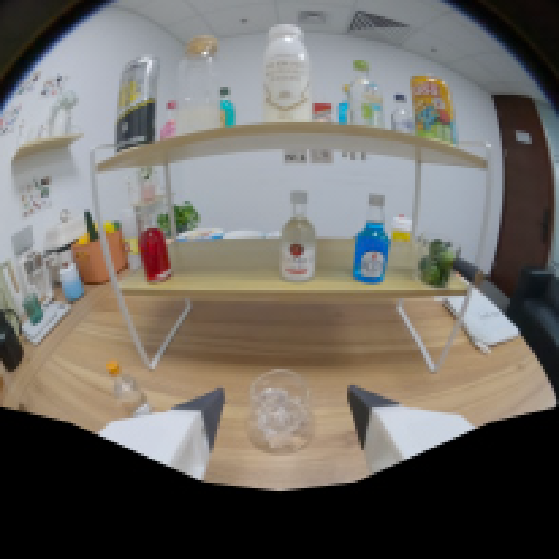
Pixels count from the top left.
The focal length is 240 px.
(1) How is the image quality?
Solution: The image is evenly lit but low in resolution and a little blurry, with strong fisheye distortion.
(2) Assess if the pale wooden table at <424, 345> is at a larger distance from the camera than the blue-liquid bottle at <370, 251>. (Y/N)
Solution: Y
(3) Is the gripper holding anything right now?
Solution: No, its jaws are open and nothing is gripped between them.
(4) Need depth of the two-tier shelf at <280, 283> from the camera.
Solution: The camera is separated from the two-tier shelf at <280, 283> by 26.8 cm.
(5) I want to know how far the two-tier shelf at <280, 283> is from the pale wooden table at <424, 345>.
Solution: The distance from the two-tier shelf at <280, 283> to the pale wooden table at <424, 345> is 31.2 cm.
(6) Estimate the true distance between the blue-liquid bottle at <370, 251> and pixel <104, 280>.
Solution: Going straight from the blue-liquid bottle at <370, 251> to pixel <104, 280> covers 79.2 cm.
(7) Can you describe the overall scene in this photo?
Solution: A wooden table stands in a white-walled room, with a shelf unit on it that holds colourful bottles, jars and cans. Other items are spread around the tabletop, and a dark brown door is visible at the right.
